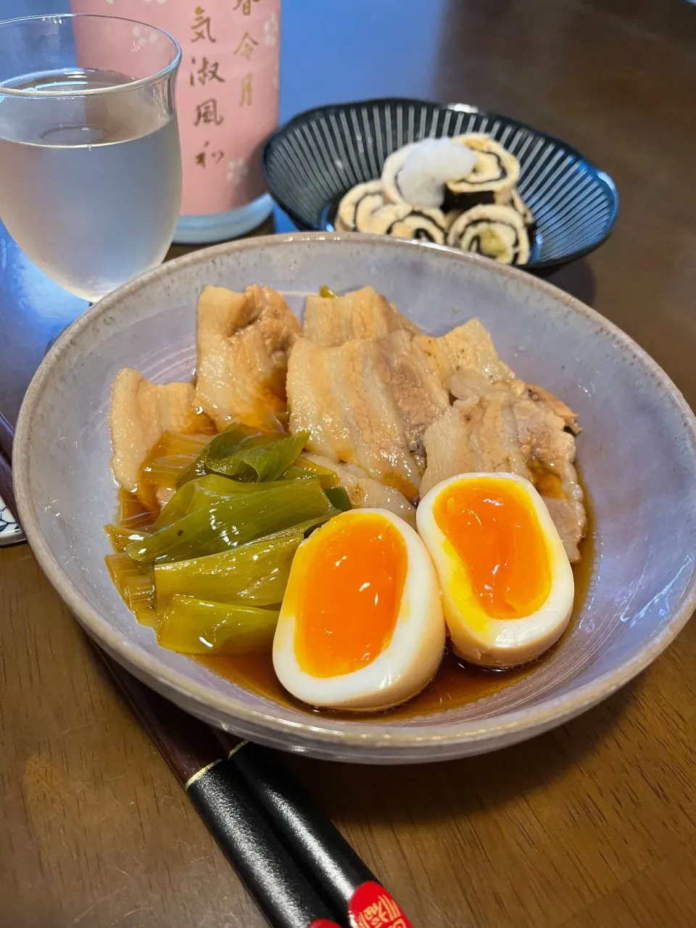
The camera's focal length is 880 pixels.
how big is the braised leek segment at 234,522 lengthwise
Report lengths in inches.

2.1 inches.

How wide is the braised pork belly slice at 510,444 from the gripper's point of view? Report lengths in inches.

1.9 inches.

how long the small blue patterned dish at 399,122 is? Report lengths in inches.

5.8 inches.

